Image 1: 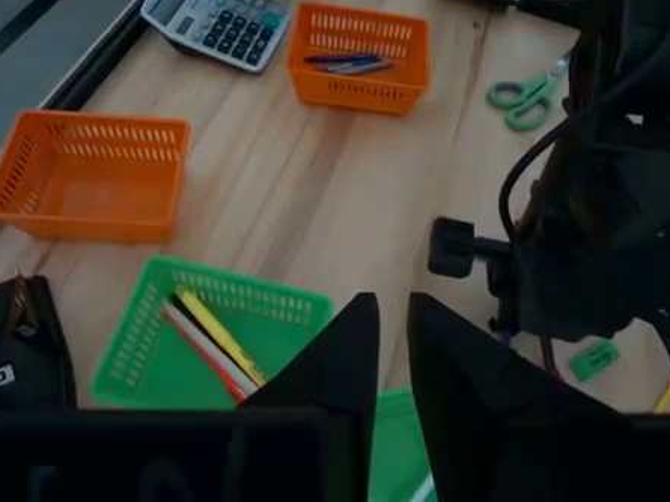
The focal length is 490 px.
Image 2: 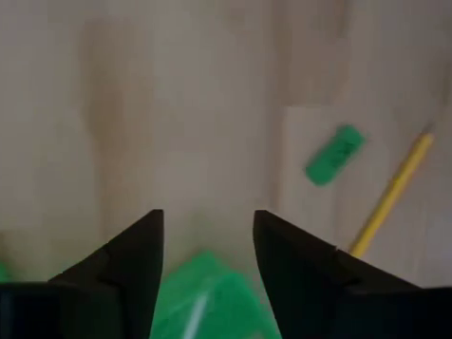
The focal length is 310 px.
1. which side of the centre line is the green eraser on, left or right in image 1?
Right.
